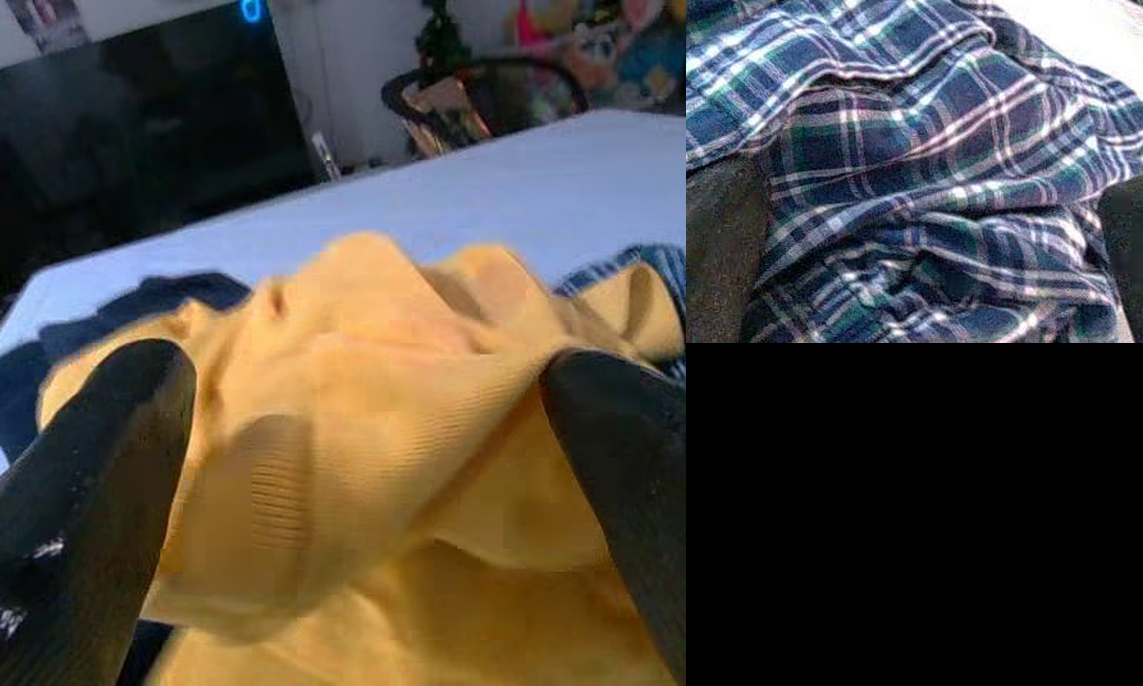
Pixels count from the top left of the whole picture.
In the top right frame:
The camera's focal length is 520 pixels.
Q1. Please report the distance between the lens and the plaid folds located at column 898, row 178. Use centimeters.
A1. It's about 12.0 cm away.

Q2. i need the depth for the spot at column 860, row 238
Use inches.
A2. Estimated at 4.2 in.

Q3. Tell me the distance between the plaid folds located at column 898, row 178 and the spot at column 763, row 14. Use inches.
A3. Estimated: 1.8 in.

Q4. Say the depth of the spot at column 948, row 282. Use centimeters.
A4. 11.7 cm, roughly.

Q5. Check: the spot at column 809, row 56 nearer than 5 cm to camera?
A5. No

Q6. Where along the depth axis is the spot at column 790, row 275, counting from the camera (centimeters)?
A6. Its depth is about 10.3 cm.

